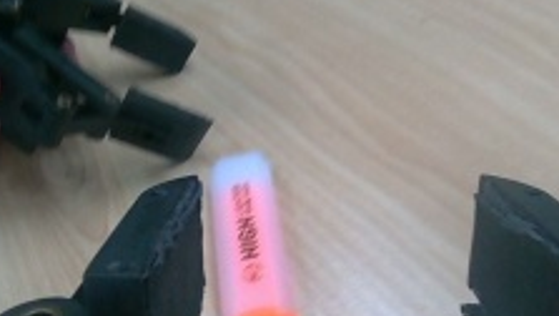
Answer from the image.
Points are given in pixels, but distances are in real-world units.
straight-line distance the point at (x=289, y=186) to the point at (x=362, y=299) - 2.5 inches
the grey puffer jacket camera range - not in frame
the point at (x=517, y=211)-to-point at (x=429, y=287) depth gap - 3.9 inches
